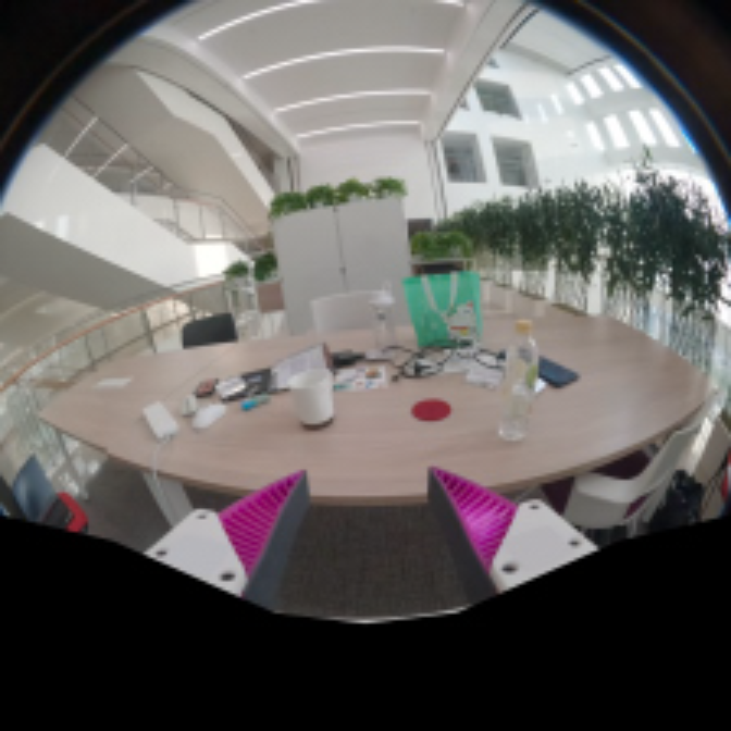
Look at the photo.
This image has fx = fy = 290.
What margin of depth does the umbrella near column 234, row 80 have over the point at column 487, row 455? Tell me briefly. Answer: I'd need a view that shows the umbrella, and this one doesn't.
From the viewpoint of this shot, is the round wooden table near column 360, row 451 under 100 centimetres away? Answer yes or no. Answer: yes
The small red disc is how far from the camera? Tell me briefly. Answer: Estimated at 60.5 centimetres.
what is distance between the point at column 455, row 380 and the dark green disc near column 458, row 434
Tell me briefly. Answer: I can't see the dark green disc here.
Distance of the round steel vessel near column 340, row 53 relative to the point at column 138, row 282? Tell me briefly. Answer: I don't see the round steel vessel anywhere in the frame.
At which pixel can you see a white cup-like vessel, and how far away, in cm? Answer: column 318, row 403, 58.0 centimetres
